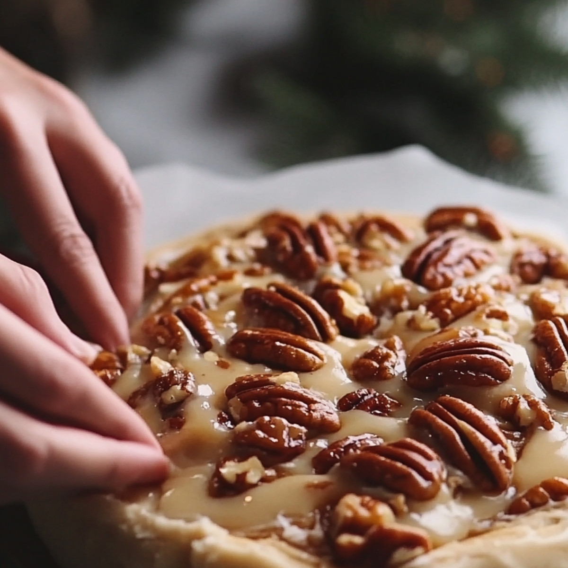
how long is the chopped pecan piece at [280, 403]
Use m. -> 0.031 metres
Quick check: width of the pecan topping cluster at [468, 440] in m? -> 0.015 metres
